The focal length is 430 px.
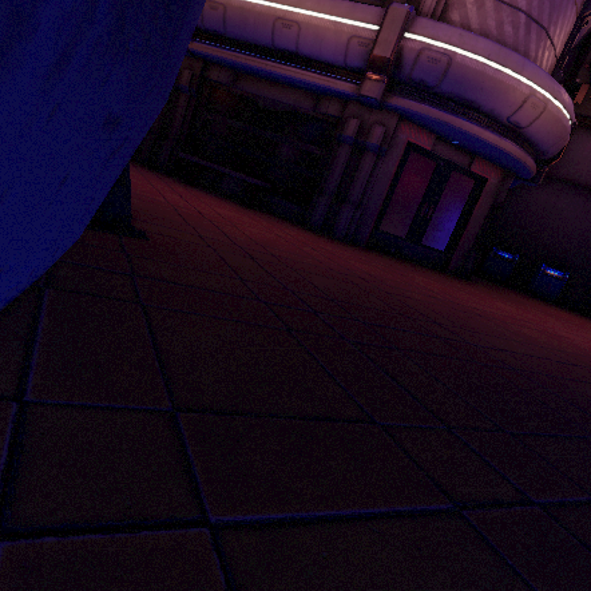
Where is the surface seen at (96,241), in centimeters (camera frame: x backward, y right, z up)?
(-286, -138, 38)

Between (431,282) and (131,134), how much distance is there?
283 inches

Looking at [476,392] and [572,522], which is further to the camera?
[476,392]

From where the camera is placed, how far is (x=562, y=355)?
537cm

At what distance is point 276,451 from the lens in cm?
139

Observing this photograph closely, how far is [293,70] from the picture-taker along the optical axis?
9172 millimetres

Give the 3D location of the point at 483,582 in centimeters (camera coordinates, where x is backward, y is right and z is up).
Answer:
(-121, 49, -76)

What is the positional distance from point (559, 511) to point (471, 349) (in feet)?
7.29

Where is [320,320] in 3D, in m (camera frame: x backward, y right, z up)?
(-3.02, 0.16, -0.17)

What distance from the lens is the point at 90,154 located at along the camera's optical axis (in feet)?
3.75

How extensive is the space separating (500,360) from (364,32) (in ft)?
23.9

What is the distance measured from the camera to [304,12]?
28.5 feet

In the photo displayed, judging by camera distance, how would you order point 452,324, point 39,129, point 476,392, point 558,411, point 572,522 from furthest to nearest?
point 452,324, point 558,411, point 476,392, point 572,522, point 39,129

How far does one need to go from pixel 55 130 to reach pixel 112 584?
0.94 metres

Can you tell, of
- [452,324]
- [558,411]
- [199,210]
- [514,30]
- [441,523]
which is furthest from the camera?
[514,30]

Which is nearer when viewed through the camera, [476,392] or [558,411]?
[476,392]

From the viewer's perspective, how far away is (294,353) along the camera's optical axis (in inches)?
88.5

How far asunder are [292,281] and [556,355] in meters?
3.43

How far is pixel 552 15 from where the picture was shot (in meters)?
9.35

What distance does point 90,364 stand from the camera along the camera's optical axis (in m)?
1.45

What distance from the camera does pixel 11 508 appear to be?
2.81 feet

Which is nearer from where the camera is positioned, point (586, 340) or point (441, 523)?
point (441, 523)

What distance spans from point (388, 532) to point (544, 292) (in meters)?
16.4
